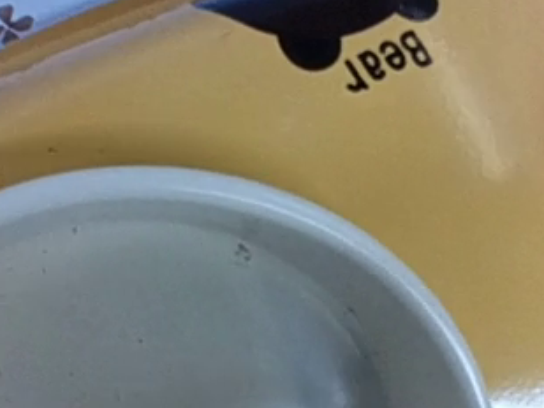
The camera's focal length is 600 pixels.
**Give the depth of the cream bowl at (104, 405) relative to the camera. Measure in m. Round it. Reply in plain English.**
The cream bowl at (104, 405) sits 0.11 metres from the camera.

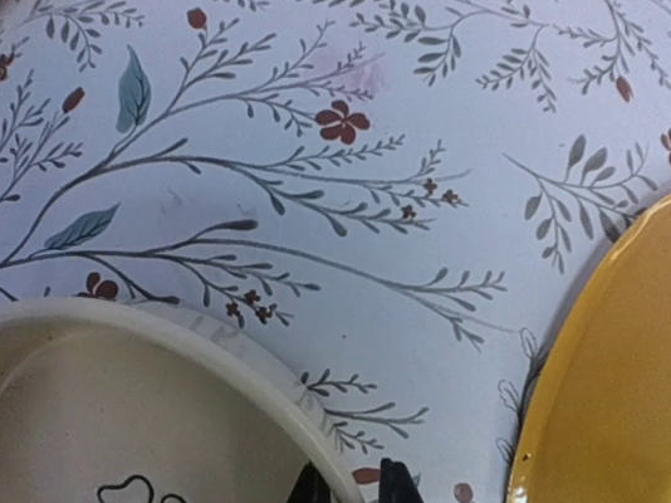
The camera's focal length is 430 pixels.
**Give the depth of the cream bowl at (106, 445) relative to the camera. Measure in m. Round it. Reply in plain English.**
The cream bowl at (106, 445) sits 0.10 metres from the camera.

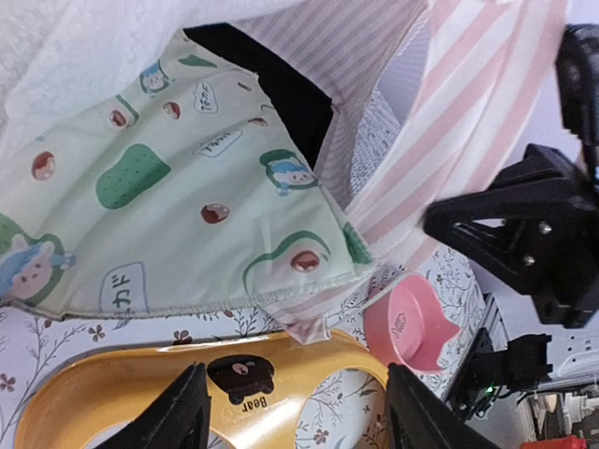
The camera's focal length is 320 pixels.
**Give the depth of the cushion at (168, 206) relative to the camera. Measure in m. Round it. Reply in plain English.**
The cushion at (168, 206) sits 0.16 metres from the camera.

